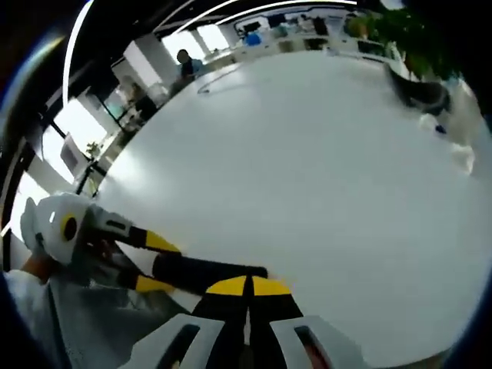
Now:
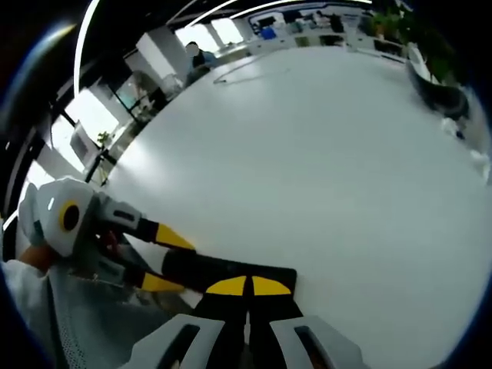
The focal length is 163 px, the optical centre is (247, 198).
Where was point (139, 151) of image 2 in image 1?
[128, 161]
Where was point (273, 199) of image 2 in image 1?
[253, 201]
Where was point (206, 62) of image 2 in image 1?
[194, 69]
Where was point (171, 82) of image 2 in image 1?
[157, 91]
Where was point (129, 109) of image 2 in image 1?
[117, 119]
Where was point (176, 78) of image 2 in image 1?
[163, 87]
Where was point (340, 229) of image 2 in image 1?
[319, 226]
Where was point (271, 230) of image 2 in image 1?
[252, 230]
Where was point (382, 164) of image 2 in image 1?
[360, 161]
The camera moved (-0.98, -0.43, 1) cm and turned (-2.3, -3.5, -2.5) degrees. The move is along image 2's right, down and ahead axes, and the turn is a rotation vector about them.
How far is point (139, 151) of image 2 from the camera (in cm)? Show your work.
Match in image 1: (128, 161)
Lens distortion: too large to triangulate
Depth ≈ 49.6 cm
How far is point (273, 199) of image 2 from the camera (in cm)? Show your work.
Match in image 1: (253, 201)
Lens distortion: small
Corrected for the turn = (253, 201) rotated by (2.3, 3.5, 2.5) degrees = (263, 195)
Disparity in x = 263 − 273 = -10 px
Pixels from centre = 263 − 247 = 16 px
Depth = (focal length × move right − pixels from centre × move ahead) / disparity = (163 × (-0.98) − 16 × 1) / (-10) = (-159.74 − 16) / (-10) = -175.74 / (-10) = 17.6 cm
